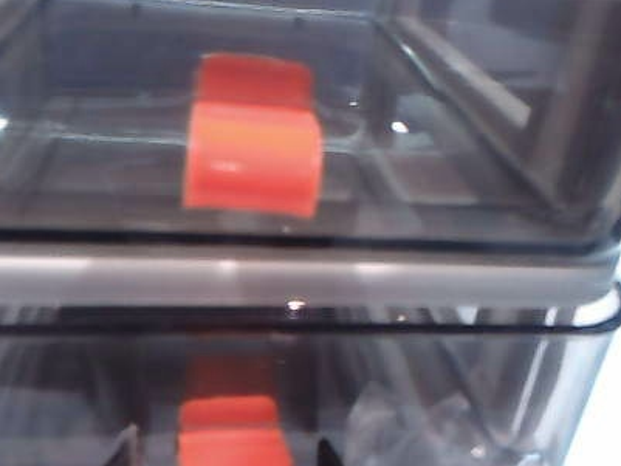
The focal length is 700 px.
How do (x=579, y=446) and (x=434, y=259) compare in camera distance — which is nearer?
(x=434, y=259)

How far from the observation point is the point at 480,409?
139mm

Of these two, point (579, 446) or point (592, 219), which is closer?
point (592, 219)

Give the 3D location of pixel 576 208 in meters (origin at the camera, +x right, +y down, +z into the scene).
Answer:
(0.045, -0.004, 0.120)

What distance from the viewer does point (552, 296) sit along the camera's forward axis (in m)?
0.12

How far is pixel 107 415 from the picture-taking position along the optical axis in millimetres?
123

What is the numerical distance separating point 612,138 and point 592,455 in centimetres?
30.3

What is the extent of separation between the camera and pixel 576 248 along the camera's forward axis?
11.9 cm

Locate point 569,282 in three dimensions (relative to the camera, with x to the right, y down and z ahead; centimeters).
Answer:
(4.3, 0.8, 11.8)

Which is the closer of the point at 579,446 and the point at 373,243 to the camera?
the point at 373,243

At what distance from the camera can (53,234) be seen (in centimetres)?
10.1

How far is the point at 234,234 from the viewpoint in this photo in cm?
10.7

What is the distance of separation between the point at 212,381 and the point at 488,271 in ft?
0.16

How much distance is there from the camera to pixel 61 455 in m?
0.13

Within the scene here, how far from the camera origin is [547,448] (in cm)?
14.3

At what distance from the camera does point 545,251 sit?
0.12 meters

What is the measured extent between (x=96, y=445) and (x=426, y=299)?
0.06 meters

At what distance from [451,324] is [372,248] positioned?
0.94 inches

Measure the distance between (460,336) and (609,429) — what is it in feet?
1.01

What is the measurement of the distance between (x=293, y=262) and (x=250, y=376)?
25 mm

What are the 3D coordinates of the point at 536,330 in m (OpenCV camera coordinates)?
(0.040, 0.017, 0.128)
